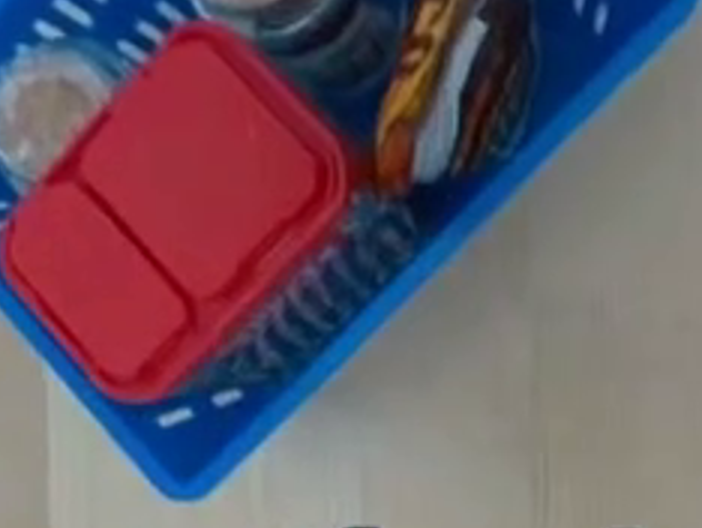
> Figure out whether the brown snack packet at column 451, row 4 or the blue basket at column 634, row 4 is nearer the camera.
That would be the brown snack packet.
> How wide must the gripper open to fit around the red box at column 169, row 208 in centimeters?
Around 6.4 cm across.
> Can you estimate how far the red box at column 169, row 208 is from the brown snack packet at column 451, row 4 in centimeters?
I'd say 6.2 cm.
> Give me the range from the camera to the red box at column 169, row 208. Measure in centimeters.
Roughly 17.8 cm from the viewpoint.
